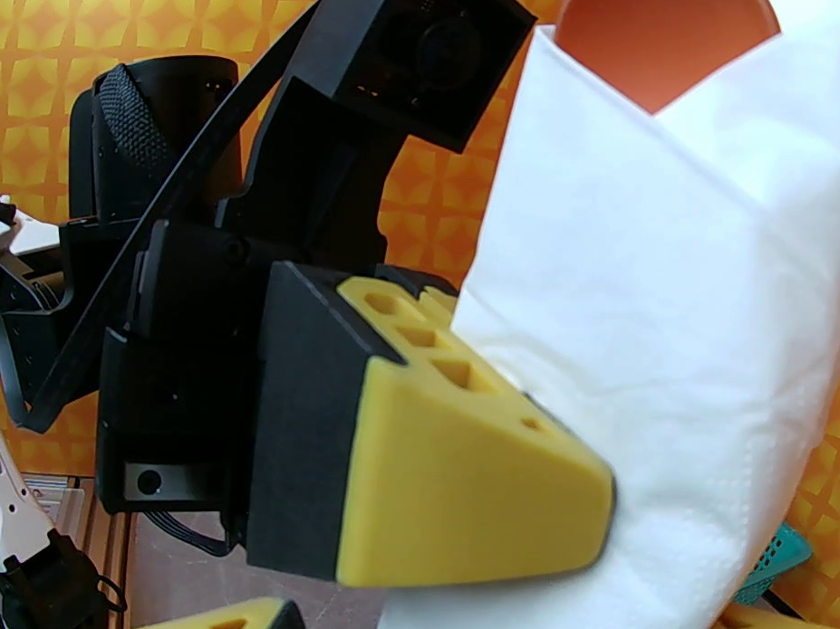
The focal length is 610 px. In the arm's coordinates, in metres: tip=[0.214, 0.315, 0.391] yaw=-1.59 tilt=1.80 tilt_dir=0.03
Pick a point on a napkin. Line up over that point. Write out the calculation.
Napkin: pixel (725, 345)
Spot straight below the gripper: (483, 615)
Error right in the picture ≈ 0.019 m
Error up in the picture ≈ -0.009 m (measured in the arm's xy plane; from this camera angle, the point appears above the landing spot)
Picture right, in the arm's axes = (cos(yaw), sin(yaw)) = (cos(-1.59), sin(-1.59)) = (-0.019, -1.000)
Picture up, in the arm's axes = (-sin(yaw), cos(yaw)) = (1.000, -0.019)
Move = error right × picture right + error up × picture up = 0.019 × (-0.019, -1.000) + (-0.009) × (1.000, -0.019) = (-0.009, -0.019) m
Target = tip + move = (0.214, 0.315) + (-0.009, -0.019) = (0.205, 0.296) m
Distance to move = √((-0.009)² + (-0.019)²) = 0.021 m
Lined up to begin with (within 0.02 m)? 0.021 ≥ 0.02, so no
